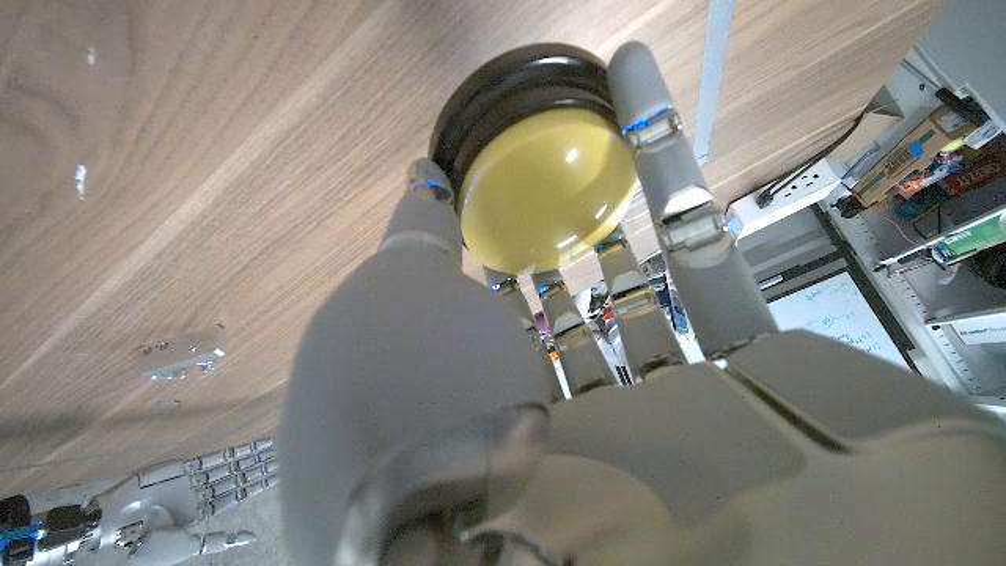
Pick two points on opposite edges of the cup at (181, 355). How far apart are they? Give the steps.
True size: about 9.8 cm
Endpoints: (133, 365), (225, 347)
Size in the image = sqrt((225 - 133)^2 + (365 - 347)^2) = 94 px
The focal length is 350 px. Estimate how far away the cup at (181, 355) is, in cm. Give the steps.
Distance = focal length * true size / size in the image = 350 * 9.8 / 94 = 36.5 cm
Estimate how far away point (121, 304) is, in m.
0.29
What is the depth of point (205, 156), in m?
0.21
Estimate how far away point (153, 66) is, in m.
0.16
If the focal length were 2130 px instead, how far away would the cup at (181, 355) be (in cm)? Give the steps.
Distance = focal length * true size / size in the image = 2130 * 9.8 / 94 = 222.1 cm
